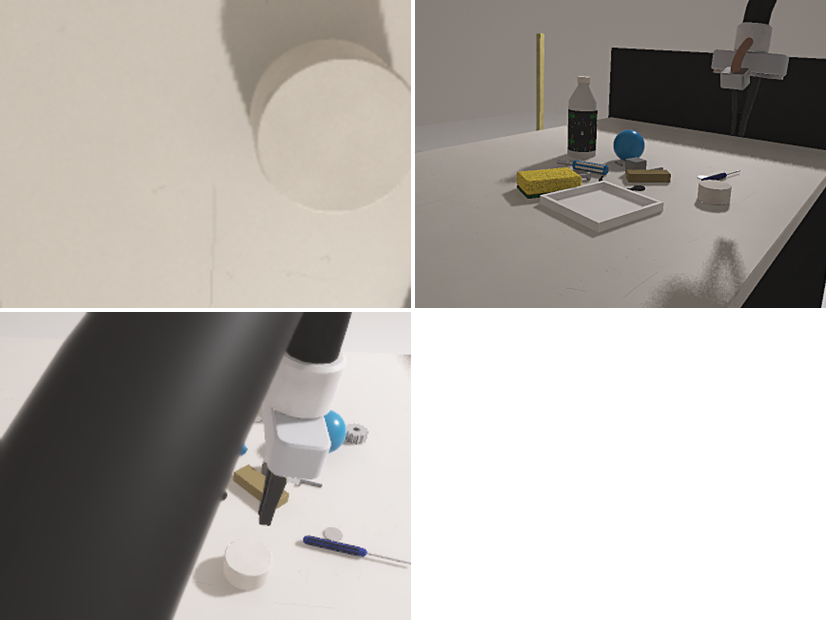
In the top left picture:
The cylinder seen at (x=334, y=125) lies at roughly 7 in from the camera.
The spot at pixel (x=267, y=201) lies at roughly 9 in from the camera.
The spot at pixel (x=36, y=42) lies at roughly 8 in from the camera.
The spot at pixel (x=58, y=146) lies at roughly 9 in from the camera.
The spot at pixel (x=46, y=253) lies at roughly 9 in from the camera.
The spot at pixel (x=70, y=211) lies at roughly 9 in from the camera.
